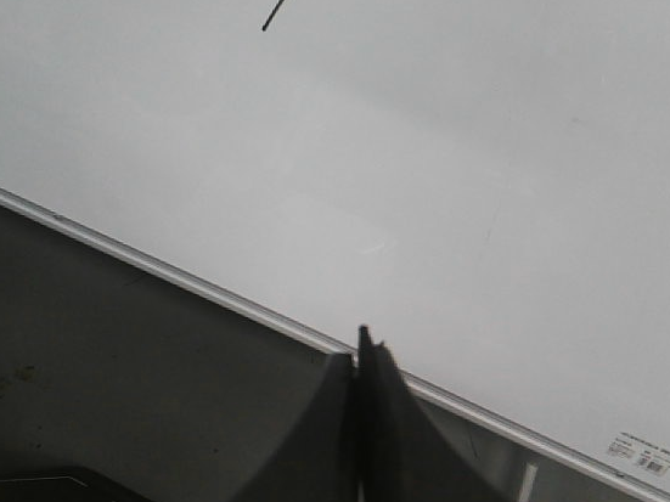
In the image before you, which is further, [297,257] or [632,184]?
[297,257]

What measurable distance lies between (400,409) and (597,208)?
33.8 cm

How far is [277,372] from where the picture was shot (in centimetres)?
102.2

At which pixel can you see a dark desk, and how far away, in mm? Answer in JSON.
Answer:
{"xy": [112, 391], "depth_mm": 1002}

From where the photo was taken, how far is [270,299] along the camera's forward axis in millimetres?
504

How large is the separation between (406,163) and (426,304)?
0.374ft

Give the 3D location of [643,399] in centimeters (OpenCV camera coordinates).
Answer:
(22.9, 11.0, 43.9)

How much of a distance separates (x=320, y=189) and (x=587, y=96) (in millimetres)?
192

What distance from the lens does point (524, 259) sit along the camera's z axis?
0.42m

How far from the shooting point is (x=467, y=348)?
1.524ft

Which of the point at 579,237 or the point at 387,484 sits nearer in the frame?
the point at 387,484

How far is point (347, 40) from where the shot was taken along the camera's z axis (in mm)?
385

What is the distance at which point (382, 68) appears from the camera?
38.7 cm

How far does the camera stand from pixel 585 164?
1.221 ft

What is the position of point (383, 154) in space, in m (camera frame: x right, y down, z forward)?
(0.034, -0.067, 0.414)

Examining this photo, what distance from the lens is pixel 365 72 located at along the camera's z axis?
0.39 m

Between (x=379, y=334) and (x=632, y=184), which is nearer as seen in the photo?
(x=632, y=184)

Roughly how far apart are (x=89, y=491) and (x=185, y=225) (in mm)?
613
